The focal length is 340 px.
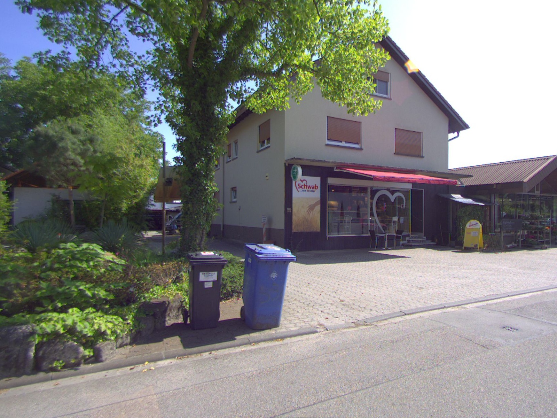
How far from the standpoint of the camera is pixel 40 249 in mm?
5489

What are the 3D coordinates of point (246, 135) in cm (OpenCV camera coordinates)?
(-162, -369, 1803)

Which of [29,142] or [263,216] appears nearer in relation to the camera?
[263,216]

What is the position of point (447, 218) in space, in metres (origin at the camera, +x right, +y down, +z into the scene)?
(9.34, 0.49, 18.31)

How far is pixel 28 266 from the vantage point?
4379 mm

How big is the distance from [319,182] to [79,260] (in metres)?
11.0

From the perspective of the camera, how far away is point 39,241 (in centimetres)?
606

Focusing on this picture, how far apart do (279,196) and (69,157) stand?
9.97 metres

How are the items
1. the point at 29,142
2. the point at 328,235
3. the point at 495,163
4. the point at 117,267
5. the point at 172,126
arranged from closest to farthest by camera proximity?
the point at 117,267, the point at 172,126, the point at 328,235, the point at 29,142, the point at 495,163

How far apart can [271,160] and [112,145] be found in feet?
31.4

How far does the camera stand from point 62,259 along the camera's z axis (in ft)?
16.8

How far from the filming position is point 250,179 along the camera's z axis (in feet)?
57.6

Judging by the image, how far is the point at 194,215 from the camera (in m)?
7.63

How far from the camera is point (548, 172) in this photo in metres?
18.7

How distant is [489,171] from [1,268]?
2153cm

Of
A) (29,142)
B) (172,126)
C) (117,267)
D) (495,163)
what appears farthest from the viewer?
(495,163)

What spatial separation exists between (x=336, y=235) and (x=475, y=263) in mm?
5812

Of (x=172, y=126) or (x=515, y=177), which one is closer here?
(x=172, y=126)

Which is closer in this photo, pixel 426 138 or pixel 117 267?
pixel 117 267

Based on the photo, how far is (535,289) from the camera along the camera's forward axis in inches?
284

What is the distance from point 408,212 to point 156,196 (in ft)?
42.0

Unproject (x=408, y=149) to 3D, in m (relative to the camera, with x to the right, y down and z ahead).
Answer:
(6.67, -2.94, 17.22)

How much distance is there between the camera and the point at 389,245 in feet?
52.9
